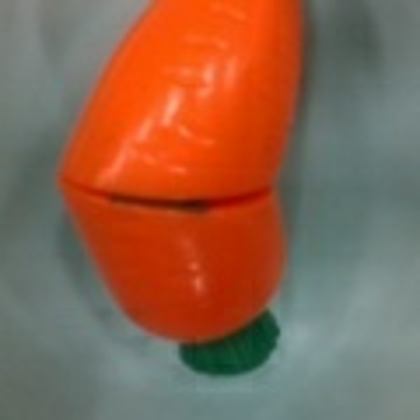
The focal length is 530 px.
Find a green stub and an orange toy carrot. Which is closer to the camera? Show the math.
Green stub: at (246, 351), depth ≈ 10.1 cm
Orange toy carrot: at (169, 166), depth ≈ 7.4 cm
Depths: 7.4 < 10.1
Closer: orange toy carrot
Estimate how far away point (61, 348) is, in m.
0.11
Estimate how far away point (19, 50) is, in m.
0.10
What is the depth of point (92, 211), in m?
0.08
